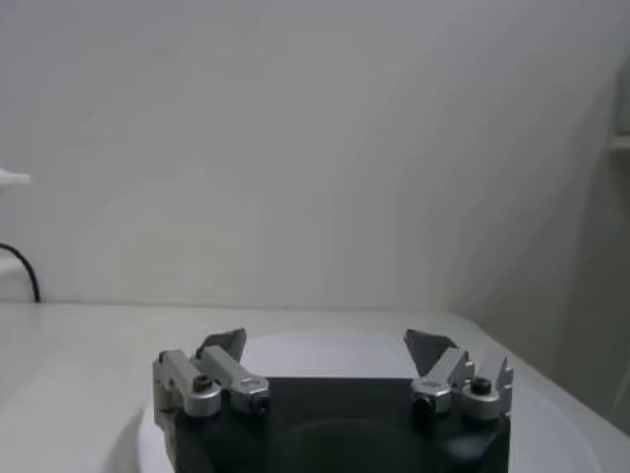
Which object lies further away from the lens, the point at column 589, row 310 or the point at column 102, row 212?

the point at column 589, row 310

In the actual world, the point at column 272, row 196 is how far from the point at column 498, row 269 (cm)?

37.1 cm

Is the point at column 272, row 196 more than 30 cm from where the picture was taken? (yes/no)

yes

